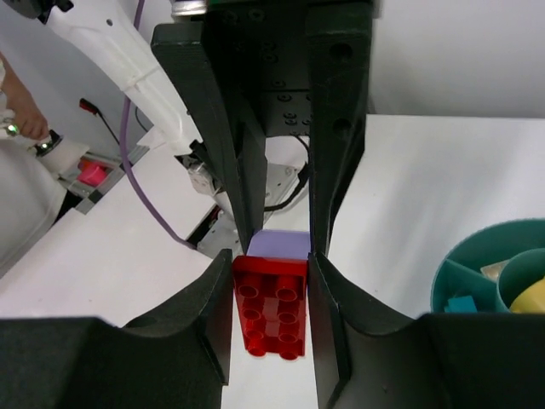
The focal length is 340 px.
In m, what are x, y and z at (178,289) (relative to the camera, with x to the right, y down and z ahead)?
(-0.153, 0.123, 0.509)

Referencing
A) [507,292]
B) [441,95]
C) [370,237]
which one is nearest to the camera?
[507,292]

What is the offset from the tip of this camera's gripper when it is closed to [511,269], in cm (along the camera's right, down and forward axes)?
(16.3, 2.1, 8.0)

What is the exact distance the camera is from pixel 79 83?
167.7cm

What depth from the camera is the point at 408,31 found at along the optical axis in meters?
0.536

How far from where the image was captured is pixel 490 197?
15.34 inches

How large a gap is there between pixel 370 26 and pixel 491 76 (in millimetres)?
522

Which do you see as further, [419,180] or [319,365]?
[419,180]

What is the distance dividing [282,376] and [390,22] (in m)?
0.548

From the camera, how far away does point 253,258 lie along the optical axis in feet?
0.455

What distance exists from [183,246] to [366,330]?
53.9 centimetres

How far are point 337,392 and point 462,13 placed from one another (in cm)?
56.6

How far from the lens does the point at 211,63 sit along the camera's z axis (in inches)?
5.00

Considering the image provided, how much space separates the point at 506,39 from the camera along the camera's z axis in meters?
0.464

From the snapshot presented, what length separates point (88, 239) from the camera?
0.728 metres

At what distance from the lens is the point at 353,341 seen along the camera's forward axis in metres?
0.061

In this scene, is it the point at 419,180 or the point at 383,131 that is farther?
the point at 383,131

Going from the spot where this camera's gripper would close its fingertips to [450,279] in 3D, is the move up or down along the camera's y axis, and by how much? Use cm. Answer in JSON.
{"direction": "down", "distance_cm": 3.9}

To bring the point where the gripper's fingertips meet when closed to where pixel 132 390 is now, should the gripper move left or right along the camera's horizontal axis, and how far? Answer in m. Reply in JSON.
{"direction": "left", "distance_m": 0.017}

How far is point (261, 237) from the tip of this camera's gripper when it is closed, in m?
0.029

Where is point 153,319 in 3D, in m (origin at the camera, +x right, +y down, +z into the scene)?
(-0.028, 0.024, 0.074)

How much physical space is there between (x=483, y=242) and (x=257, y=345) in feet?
0.725

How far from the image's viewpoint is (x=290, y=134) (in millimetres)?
205

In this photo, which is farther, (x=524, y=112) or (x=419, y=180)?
(x=524, y=112)

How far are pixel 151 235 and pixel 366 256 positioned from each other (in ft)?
1.354

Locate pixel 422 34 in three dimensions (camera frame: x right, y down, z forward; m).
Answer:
(0.228, -0.276, 0.525)

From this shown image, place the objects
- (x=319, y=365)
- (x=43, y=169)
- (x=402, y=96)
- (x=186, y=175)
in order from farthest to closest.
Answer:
(x=43, y=169)
(x=186, y=175)
(x=402, y=96)
(x=319, y=365)
